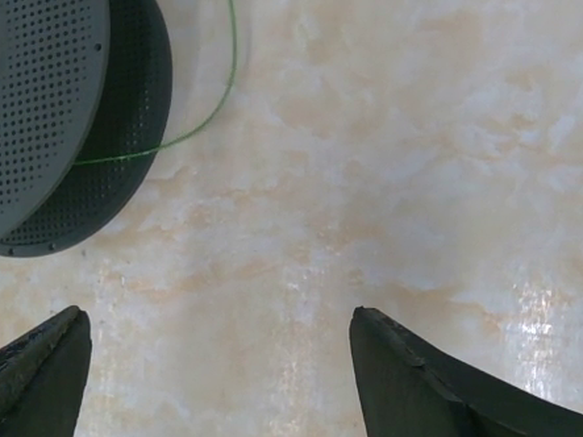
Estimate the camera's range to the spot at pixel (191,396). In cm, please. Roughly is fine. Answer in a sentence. Relative to the camera, the spot at pixel (191,396) sits at a depth of 30 cm.
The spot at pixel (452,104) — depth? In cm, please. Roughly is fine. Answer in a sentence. The camera is separated from the spot at pixel (452,104) by 28 cm.
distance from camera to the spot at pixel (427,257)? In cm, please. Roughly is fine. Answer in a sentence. The depth of the spot at pixel (427,257) is 27 cm.
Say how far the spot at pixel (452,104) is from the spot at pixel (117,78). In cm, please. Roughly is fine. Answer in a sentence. The actual distance between the spot at pixel (452,104) and the spot at pixel (117,78) is close to 18 cm.
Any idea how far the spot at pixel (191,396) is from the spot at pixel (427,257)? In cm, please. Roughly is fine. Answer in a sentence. From the spot at pixel (191,396) to the spot at pixel (427,257) it is 14 cm.
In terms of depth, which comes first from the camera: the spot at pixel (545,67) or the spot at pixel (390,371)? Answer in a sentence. In the depth comparison of the spot at pixel (545,67) and the spot at pixel (390,371), the closer one is the spot at pixel (390,371).
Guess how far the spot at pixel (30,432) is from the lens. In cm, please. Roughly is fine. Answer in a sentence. The camera is separated from the spot at pixel (30,432) by 10 cm.
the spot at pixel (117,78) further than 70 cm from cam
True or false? False.
